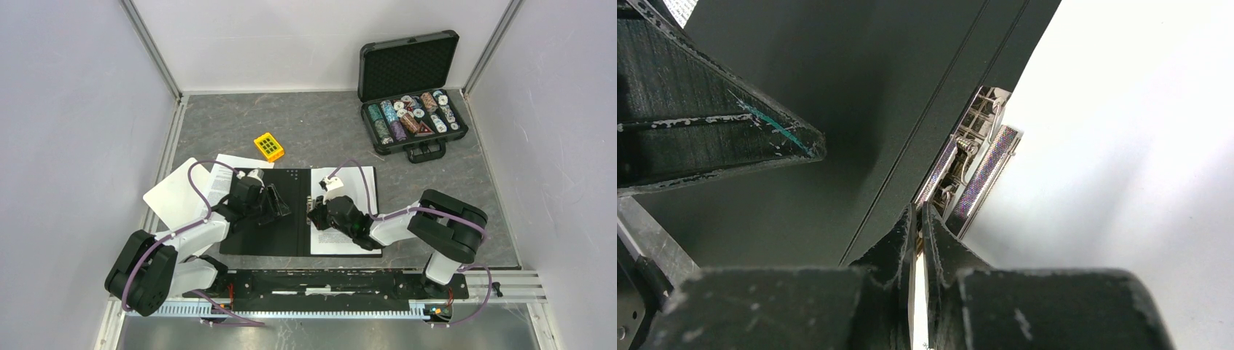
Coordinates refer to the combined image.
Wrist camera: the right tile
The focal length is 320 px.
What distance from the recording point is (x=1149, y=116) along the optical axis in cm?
12.6

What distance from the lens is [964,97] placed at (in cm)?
16.1

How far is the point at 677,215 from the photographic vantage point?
25.0 cm

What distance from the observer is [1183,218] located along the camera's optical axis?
11.7 cm

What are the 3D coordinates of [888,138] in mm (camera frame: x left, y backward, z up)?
(20, -177, 21)

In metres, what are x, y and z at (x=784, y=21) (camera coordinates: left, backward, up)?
(0.101, -0.226, 0.112)

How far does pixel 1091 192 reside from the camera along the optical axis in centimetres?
13.0

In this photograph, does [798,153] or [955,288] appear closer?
[955,288]

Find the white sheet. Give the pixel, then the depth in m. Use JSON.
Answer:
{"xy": [1126, 145], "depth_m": 0.128}

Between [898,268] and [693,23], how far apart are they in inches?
12.50

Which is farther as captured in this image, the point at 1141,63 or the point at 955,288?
the point at 1141,63

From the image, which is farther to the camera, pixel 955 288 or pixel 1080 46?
pixel 1080 46

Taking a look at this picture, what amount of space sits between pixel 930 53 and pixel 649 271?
286 mm

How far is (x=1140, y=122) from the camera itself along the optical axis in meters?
0.127

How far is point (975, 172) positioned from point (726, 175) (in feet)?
0.358

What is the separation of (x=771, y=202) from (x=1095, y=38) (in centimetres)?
20.8

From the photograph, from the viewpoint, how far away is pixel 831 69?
0.201 meters

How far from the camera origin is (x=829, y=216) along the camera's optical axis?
188 millimetres

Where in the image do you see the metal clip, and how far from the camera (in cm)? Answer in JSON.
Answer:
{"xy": [978, 163], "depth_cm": 15.0}
